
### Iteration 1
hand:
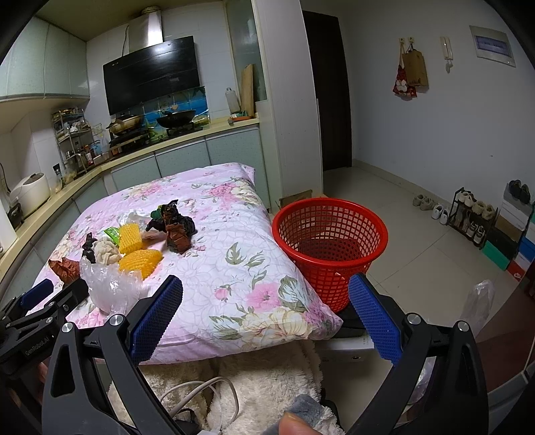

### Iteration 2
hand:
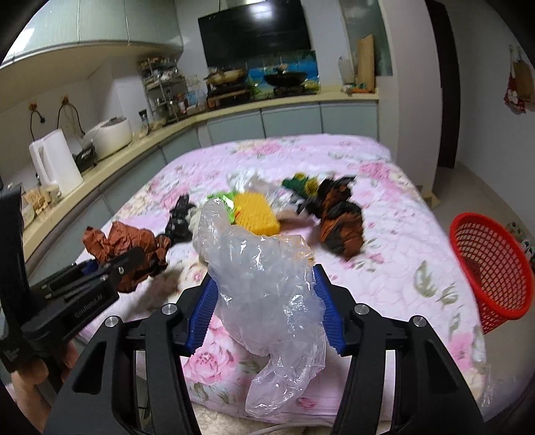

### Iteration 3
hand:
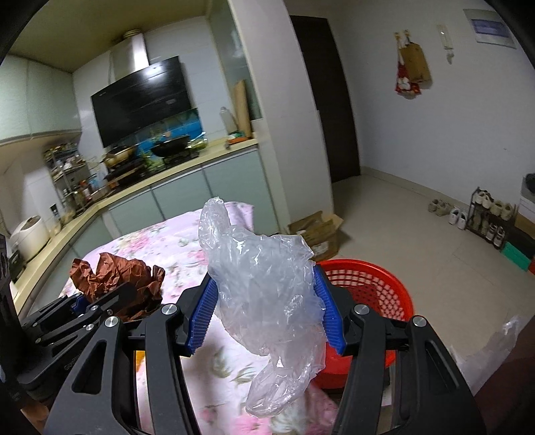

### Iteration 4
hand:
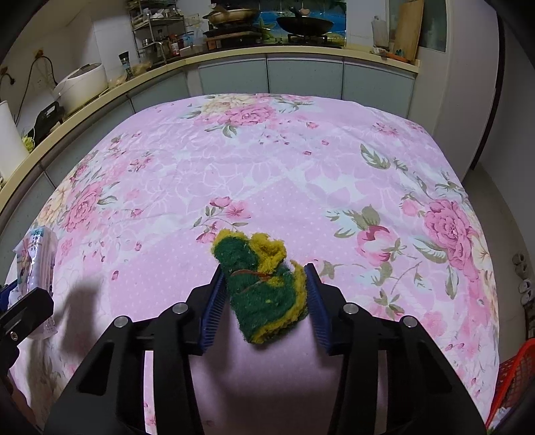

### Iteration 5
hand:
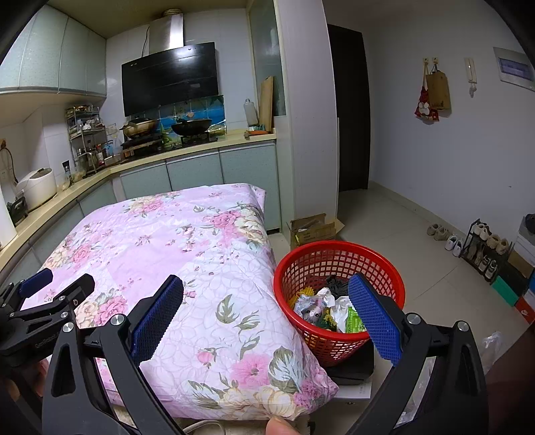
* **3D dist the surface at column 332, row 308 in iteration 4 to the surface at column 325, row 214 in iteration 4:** 8.5 cm
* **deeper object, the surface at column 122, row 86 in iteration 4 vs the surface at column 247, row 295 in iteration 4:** The surface at column 122, row 86 in iteration 4
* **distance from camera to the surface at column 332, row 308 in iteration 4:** 7.9 cm
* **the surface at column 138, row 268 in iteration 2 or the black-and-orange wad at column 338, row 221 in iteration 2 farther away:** The black-and-orange wad at column 338, row 221 in iteration 2
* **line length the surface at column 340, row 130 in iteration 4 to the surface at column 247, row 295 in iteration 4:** 22.7 cm
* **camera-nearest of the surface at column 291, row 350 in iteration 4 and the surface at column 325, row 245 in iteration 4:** The surface at column 291, row 350 in iteration 4
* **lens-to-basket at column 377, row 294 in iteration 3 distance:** 29.2 cm
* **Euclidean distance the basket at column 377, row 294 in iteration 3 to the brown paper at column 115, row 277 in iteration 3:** 36.1 cm
